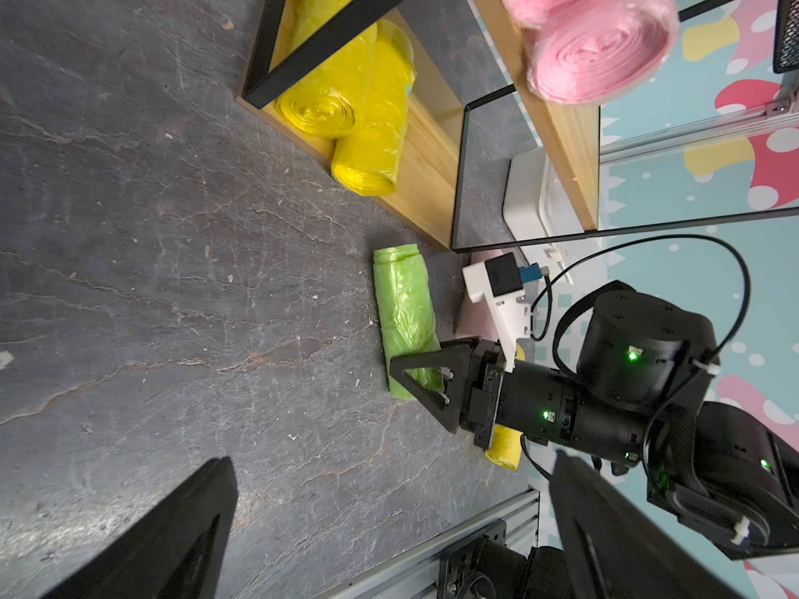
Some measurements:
Before approaching the yellow roll at pixel (x=365, y=160), the arm must first move 1.7 cm left and 5.4 cm up.
You point straight at the pale pink roll at pixel (x=601, y=44) after moving 10.0 cm right and 11.4 cm up.
Measured from the fingertips, the green roll at pixel (x=405, y=308) is 22.1 cm away.
Along the gripper's pointing direction, the yellow roll at pixel (x=365, y=160) lies ahead of the fingertips by 21.5 cm.
